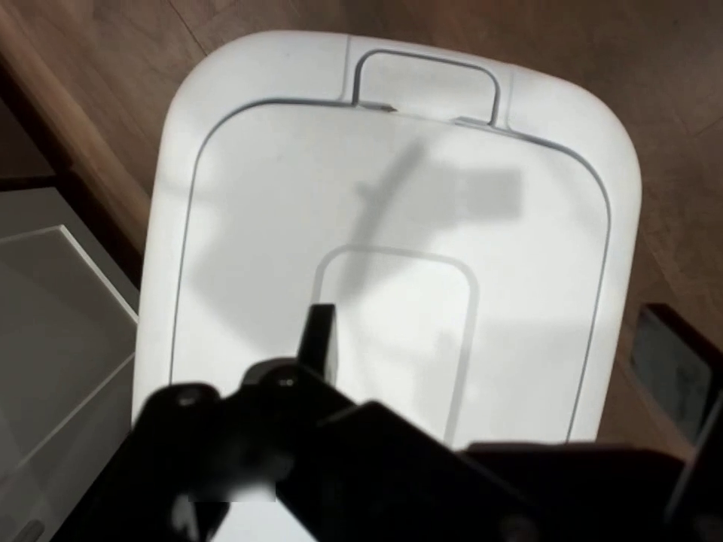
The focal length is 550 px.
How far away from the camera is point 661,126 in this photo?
92.3 cm

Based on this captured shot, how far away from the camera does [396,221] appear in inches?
13.29

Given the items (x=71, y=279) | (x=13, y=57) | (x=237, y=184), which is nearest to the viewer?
(x=237, y=184)

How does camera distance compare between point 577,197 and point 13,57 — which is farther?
point 13,57

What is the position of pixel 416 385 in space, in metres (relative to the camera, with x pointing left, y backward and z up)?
(-0.036, -0.358, -0.075)

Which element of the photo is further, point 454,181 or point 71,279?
point 71,279

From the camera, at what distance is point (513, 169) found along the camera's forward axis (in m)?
0.336

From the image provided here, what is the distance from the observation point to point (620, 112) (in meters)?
0.915

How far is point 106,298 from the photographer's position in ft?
2.372

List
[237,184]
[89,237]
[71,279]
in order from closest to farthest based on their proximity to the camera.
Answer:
1. [237,184]
2. [71,279]
3. [89,237]

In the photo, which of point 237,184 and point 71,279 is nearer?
point 237,184

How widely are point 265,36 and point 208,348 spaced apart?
19.2 cm

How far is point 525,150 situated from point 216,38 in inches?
26.89

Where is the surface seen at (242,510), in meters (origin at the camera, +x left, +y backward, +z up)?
(0.079, -0.372, -0.160)

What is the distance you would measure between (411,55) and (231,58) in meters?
0.106

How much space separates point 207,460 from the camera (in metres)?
0.098

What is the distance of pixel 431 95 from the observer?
33.1cm

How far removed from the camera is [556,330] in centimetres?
35.4

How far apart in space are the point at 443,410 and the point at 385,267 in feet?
0.342

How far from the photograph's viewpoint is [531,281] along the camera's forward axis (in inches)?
13.67

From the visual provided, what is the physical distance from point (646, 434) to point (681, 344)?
1.055 metres

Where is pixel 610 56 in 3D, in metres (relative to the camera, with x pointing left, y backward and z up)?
(-0.411, -0.897, 0.354)

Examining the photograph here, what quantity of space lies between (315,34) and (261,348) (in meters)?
0.195
